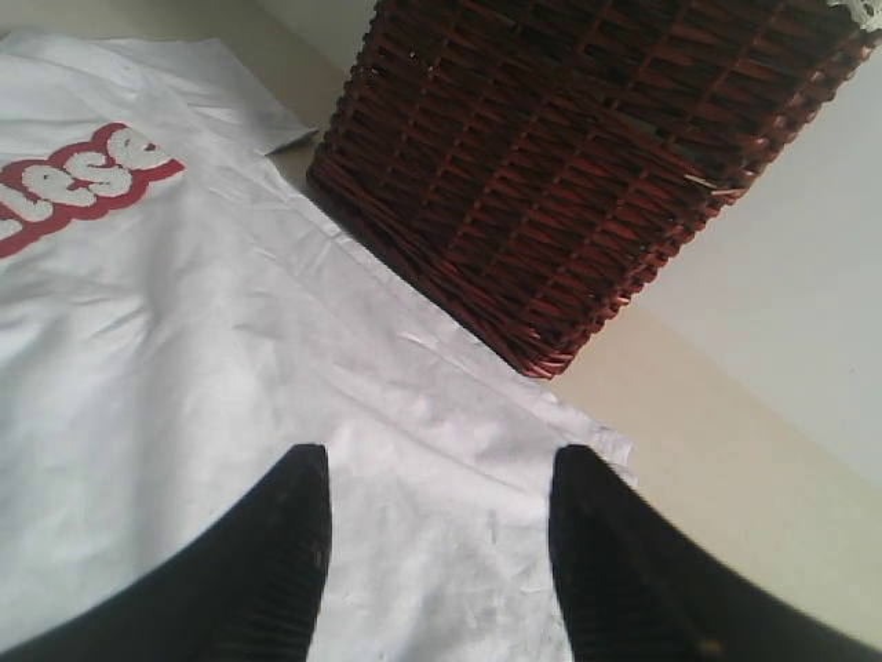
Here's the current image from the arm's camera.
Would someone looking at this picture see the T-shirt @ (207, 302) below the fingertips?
No.
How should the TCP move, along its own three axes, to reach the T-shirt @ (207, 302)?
The gripper should go 13.5 cm left, 7.1 cm down and 28.4 cm forward.
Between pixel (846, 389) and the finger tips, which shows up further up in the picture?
In the picture, pixel (846, 389) appears further up.
